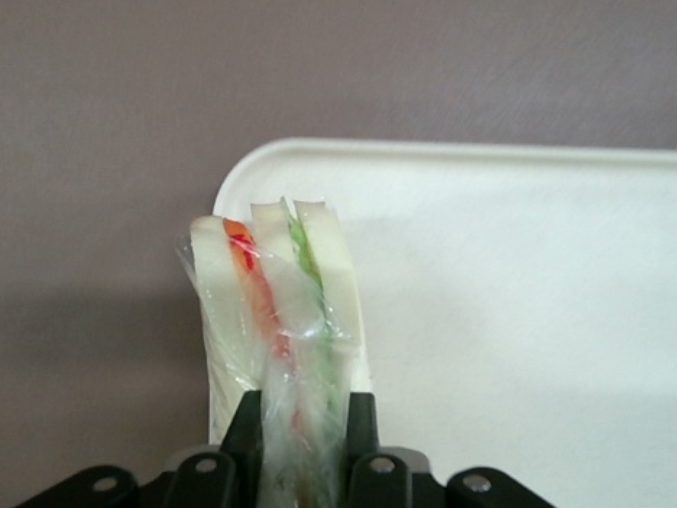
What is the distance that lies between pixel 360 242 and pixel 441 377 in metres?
0.066

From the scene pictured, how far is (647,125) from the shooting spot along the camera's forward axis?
22.8 centimetres

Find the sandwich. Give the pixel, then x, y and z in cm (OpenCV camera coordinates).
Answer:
(275,322), at (-1.7, 1.9, 15.7)

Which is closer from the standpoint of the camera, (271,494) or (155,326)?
(271,494)

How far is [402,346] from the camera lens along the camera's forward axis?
9.28 inches

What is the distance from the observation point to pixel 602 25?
0.742 ft

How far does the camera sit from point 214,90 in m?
0.235

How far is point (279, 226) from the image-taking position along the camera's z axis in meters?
0.177

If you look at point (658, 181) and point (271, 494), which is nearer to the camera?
point (271, 494)

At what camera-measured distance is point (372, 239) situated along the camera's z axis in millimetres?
233

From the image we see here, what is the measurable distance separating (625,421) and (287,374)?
16.6cm

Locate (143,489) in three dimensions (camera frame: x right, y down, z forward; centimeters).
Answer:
(-4.1, 5.0, 12.1)

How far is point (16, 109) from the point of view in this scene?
239 millimetres

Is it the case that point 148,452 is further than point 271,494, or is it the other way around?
point 148,452

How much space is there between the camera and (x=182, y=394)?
9.66 inches

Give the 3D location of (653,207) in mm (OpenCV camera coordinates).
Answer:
(131, -19, 228)

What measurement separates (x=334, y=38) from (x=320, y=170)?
5.5 cm
